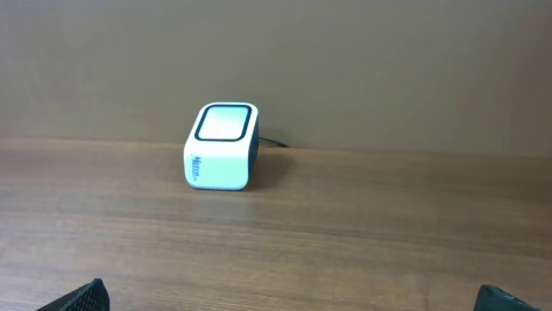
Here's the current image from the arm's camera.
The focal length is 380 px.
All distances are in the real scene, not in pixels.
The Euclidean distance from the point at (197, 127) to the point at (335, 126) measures 22.2cm.
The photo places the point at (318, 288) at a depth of 34.8cm.
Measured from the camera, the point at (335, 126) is 61.6cm away.
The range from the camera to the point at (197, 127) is 54.4cm.
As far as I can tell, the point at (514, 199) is 46.8cm from the camera.
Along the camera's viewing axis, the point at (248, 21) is 57.2cm out.
